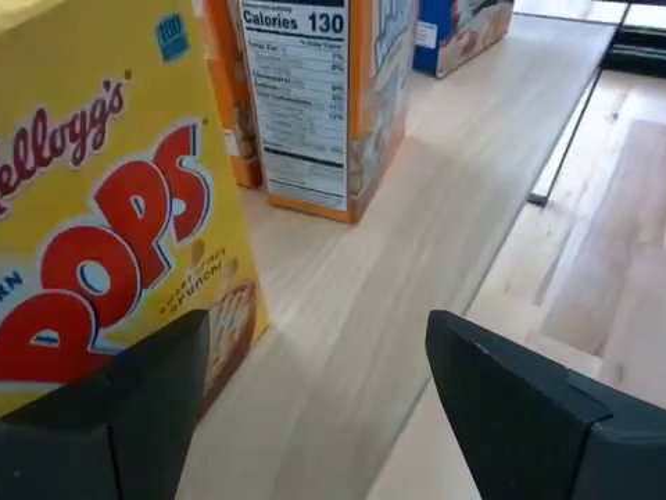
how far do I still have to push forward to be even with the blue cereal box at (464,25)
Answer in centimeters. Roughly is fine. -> 17 centimeters
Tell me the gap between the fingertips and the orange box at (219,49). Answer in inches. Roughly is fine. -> 4 inches
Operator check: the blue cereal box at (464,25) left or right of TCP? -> right
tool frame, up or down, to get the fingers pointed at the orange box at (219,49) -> up
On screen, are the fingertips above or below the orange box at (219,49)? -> below
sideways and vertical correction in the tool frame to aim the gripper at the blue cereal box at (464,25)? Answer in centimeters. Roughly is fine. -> right 9 centimeters and up 9 centimeters
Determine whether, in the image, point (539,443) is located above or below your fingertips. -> below
